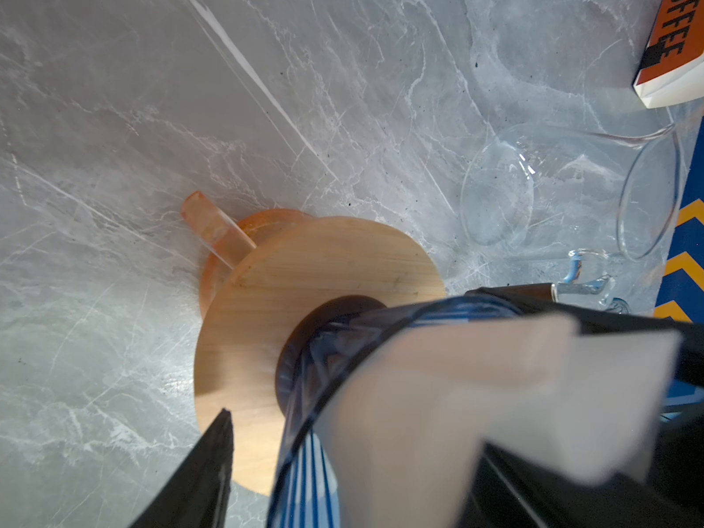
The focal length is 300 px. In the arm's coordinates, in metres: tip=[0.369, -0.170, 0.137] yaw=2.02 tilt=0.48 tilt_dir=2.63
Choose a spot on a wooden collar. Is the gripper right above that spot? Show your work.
Wooden collar: pixel (311, 273)
Going straight down, the gripper lands at: (284, 385)
Offset right in the image ≈ 0.012 m
Offset up in the image ≈ 0.041 m
Image right, in the arm's axes = (cos(yaw), sin(yaw)) = (cos(2.02), sin(2.02)) = (-0.434, 0.901)
Image up, in the arm's axes = (-sin(yaw), cos(yaw)) = (-0.901, -0.434)
Move = offset right * image right + offset up * image up = 0.012 * (-0.434, 0.901) + 0.041 * (-0.901, -0.434) = (-0.042, -0.007) m
Target = tip + move = (0.369, -0.170) + (-0.042, -0.007) = (0.327, -0.177) m
Distance to move = sqrt((-0.042)^2 + (-0.007)^2) = 0.043 m
Lined up (within 0.02 m)? 0.043 >= 0.02, so no
